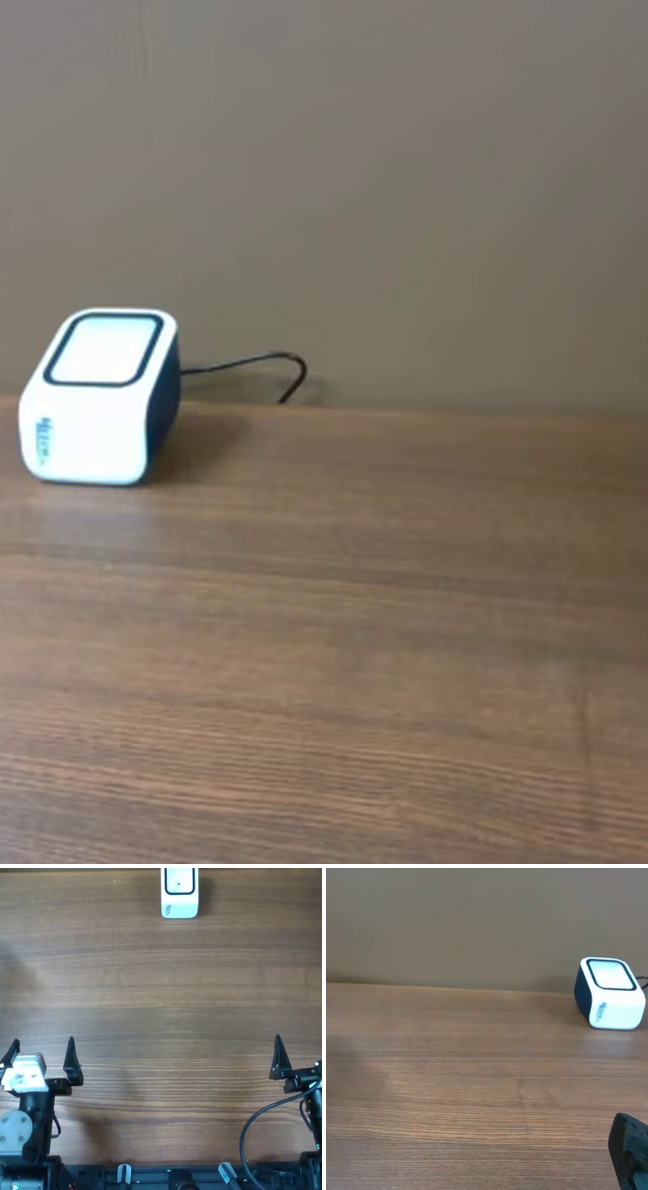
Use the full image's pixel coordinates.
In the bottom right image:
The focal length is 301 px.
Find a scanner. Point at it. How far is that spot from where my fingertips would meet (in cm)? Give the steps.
Where the fingertips would meet: at (459, 1130), depth ≈ 9.5 cm
Scanner: at (610, 992), depth ≈ 48.0 cm
Forward = object depth - fingertip depth = 48.0 - 9.5 = 38.5 cm
Right of the fingertips ≈ 24.0 cm
Down from the fingertips ≈ -8.5 cm
Total distance = √(forward² + right² + down²) = √(38.5² + 24.0² + (-8.5)²) = 46.2 cm
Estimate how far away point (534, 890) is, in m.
0.54
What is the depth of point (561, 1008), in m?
0.56
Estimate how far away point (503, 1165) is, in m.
0.27
